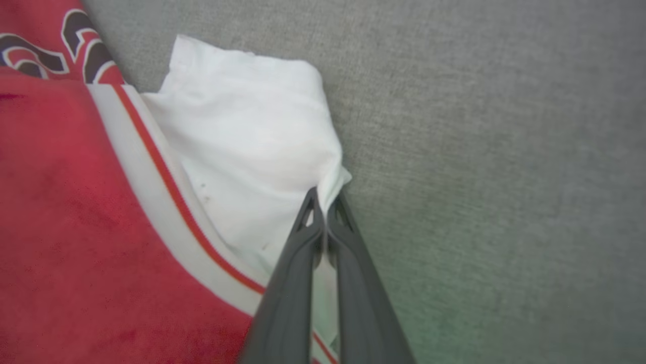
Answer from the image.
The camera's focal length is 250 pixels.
[request] How much distance separates the camera from the spot at pixel x=494, y=248? [millimetres] Say it as you would aloud.
[reply] ninety-four millimetres
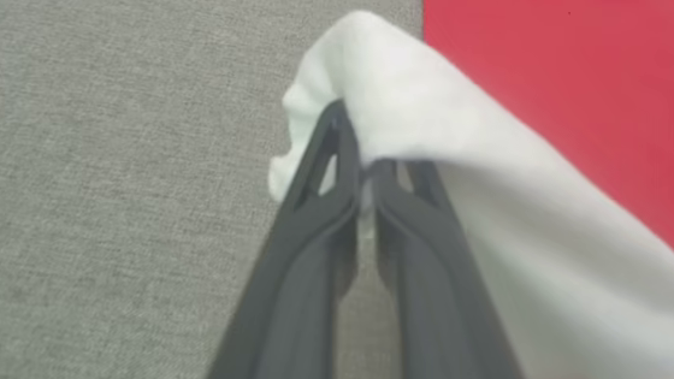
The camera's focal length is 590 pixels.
[request] How much distance separates the camera from the spot at pixel x=631, y=148? [millimetres] Say it as you would aloud.
[reply] two hundred sixty-eight millimetres
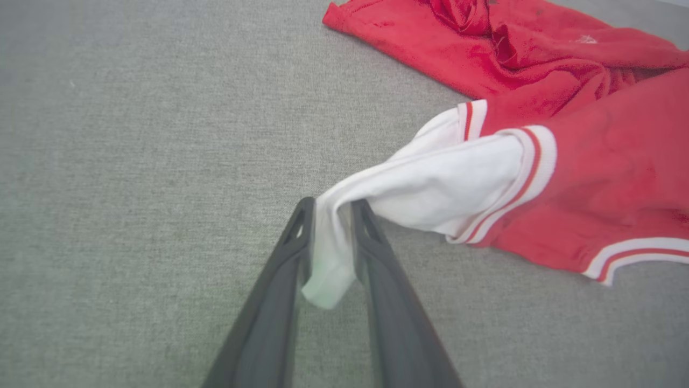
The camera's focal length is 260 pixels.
[request] How much distance separates the camera from the spot at pixel x=232, y=84? [millimetres] Say it as you would aloud.
[reply] one hundred seventy-two millimetres
